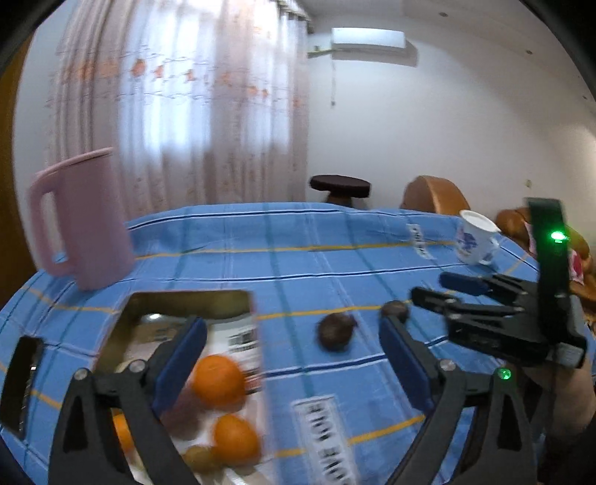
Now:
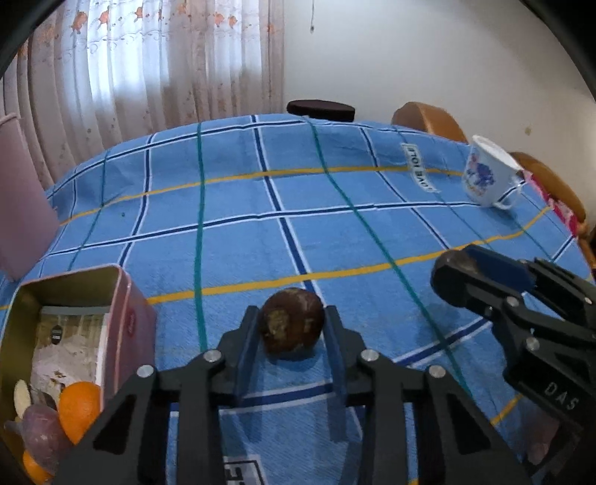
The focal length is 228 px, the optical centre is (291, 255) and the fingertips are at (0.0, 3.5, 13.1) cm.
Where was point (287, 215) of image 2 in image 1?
[333, 275]
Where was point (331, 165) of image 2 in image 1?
[358, 243]
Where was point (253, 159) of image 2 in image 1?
[305, 236]
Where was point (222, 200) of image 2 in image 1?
[287, 263]
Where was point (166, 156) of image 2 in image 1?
[242, 226]
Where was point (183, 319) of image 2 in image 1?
[277, 327]
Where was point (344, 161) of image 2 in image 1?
[367, 240]
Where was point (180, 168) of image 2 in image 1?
[252, 236]
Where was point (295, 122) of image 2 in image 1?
[333, 210]
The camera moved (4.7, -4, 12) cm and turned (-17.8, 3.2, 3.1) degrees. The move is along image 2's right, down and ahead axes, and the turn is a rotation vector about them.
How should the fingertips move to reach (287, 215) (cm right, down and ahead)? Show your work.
Match in image 1: (333, 275)
Lens distortion: small
Without the rotation = (333, 275) rotated by (17.8, -3.2, -3.1) degrees = (320, 201)
Shift in x = 320 - 287 = 33 px
Pixels from centre = 320 - 291 = 29 px
Depth = (focal length * move right - pixels from centre * move ahead) / shift = (228 * 4.7 - 29 * 12) / 33 = (1071.6 - 348) / 33 = 723.6 / 33 = 21.9 cm
Right of the camera = (x - centre x) * depth / focal length = (287 - 291) * 21.9 / 228 = -0.4 cm
Down from the camera = (y - centre y) * depth / focal length = (215 - 255) * 21.9 / 228 = -3.8 cm
From the fingertips = (right, down, depth) - fingertips = (-0.4, -3.8, 21.9) - (0.0, 3.5, 13.1) = (-0.4, -7.3, 8.8) cm
Is that point where the fingertips would close? no
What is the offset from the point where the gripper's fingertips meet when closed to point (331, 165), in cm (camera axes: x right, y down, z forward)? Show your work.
Match in image 1: (358, 243)
Lens distortion: small
Without the rotation = (358, 243) rotated by (17.8, -3.2, -3.1) degrees = (346, 166)
Shift in x = 346 - 331 = 15 px
Pixels from centre = 346 - 291 = 55 px
Depth = (focal length * move right - pixels from centre * move ahead) / shift = (228 * 4.7 - 55 * 12) / 15 = (1071.6 - 660) / 15 = 411.6 / 15 = 27.4 cm
Right of the camera: about 5.1 cm
Down from the camera: about -11.5 cm
From the fingertips = (right, down, depth) - fingertips = (5.1, -11.5, 27.4) - (0.0, 3.5, 13.1) = (5.1, -15.0, 14.3) cm
Is that point where the fingertips would close? no
